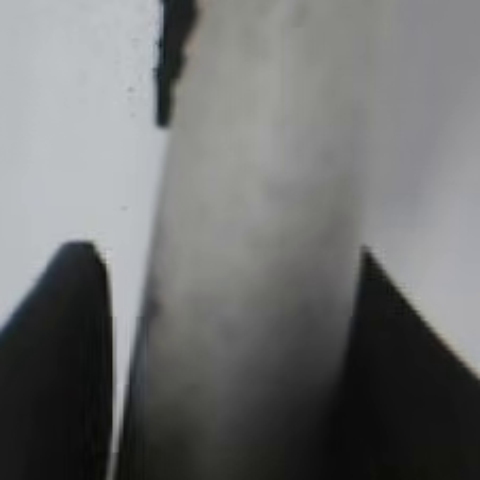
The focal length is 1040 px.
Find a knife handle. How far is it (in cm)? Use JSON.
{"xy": [260, 170], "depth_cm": 7.8}
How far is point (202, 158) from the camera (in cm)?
8.0
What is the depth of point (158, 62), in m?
0.225
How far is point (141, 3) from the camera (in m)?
0.219
